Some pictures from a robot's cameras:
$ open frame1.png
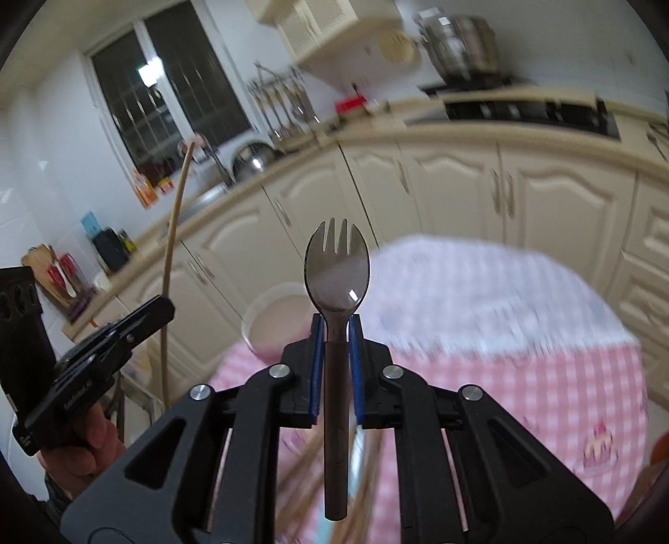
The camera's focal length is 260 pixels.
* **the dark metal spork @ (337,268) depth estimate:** 13 cm.
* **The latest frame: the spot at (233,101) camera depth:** 141 cm.
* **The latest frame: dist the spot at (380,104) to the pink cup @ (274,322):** 160 cm.
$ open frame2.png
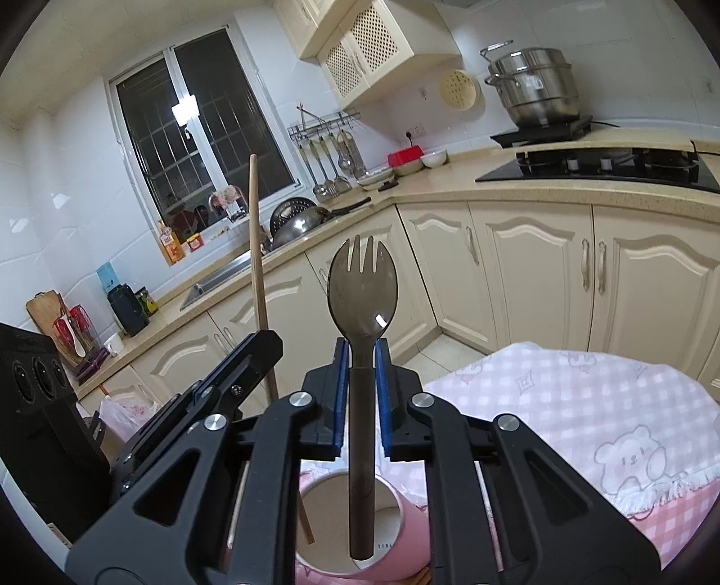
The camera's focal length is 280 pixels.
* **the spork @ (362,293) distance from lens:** 13 cm.
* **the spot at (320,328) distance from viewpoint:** 111 cm.
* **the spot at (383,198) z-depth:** 115 cm.
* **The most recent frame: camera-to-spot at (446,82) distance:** 110 cm.
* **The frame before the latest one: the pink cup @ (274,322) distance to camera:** 25 cm.
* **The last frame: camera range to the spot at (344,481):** 15 cm.
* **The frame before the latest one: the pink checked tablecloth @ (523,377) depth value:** 19 cm.
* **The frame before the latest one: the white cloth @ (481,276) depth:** 31 cm.
